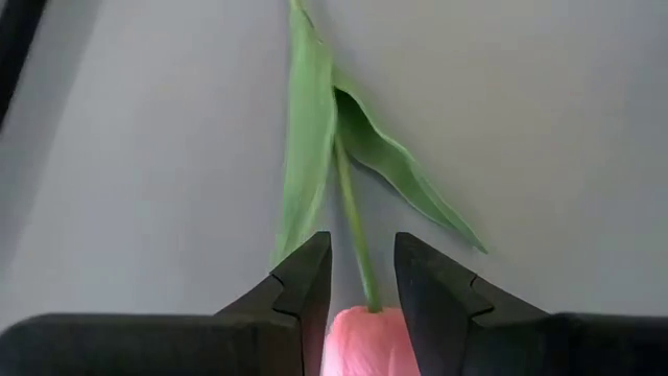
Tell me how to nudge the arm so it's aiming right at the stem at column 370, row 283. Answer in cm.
I'd say 0.2cm to the right and 1.5cm down.
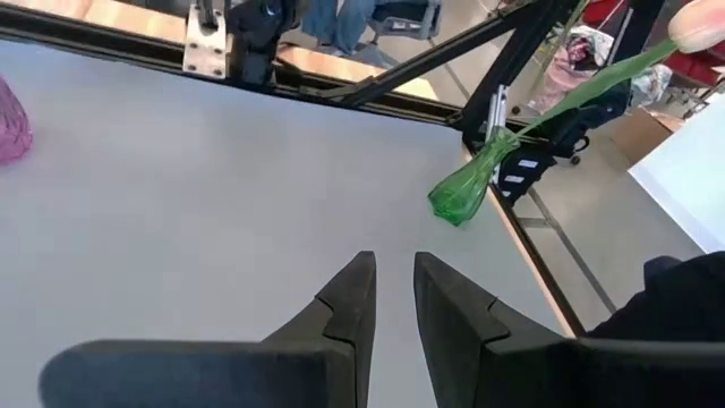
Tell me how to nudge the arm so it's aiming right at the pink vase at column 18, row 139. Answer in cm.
I'd say 30.6cm to the left and 0.3cm up.
